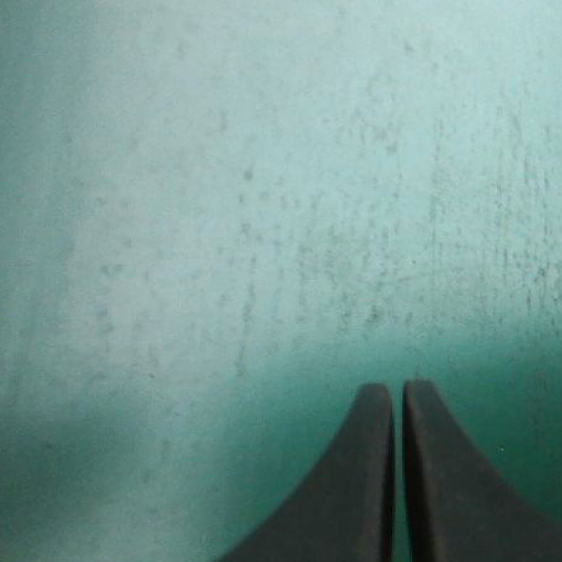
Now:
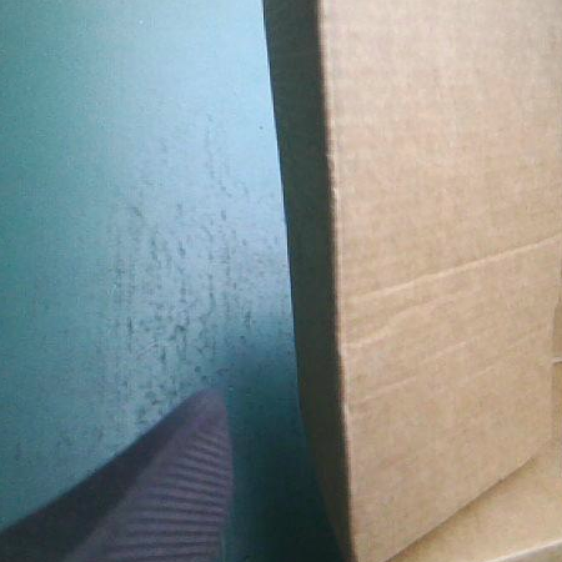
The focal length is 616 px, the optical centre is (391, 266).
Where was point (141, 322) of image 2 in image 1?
[516, 255]
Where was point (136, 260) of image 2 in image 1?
[514, 182]
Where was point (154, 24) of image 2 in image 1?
out of view
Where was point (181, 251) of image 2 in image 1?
[547, 184]
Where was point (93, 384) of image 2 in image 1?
[478, 313]
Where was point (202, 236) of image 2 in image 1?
out of view
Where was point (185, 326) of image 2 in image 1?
[547, 271]
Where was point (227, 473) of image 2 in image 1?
on the gripper
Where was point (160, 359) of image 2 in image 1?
[528, 301]
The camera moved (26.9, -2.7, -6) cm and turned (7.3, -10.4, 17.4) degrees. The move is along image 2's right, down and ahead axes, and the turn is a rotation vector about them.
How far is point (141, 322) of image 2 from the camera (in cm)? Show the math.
Match in image 1: (516, 255)
Lens distortion: small
Corrected for the turn = (516, 255) rotated by (-7.3, 10.4, -17.4) degrees = (639, 278)
Parallax in x = 639 - 141 = 498 px
Pixels from centre = 639 - 391 = 248 px
Depth = (focal length · move right - pixels from centre · move ahead) / parallax = (616 · 26.9 - 248 · (-6)) / 498 = (16570.4 - (-1488)) / 498 = 18058.4 / 498 = 36.3 cm
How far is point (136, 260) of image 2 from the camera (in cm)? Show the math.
Match in image 1: (514, 182)
Lens distortion: small
Corrected for the turn = (514, 182) rotated by (-7.3, 10.4, -17.4) degrees = (611, 206)
Parallax in x = 611 - 136 = 475 px
Pixels from centre = 611 - 391 = 220 px
Depth = (focal length · move right - pixels from centre · move ahead) / parallax = (616 · 26.9 - 220 · (-6)) / 475 = (16570.4 - (-1320)) / 475 = 17890.4 / 475 = 37.7 cm
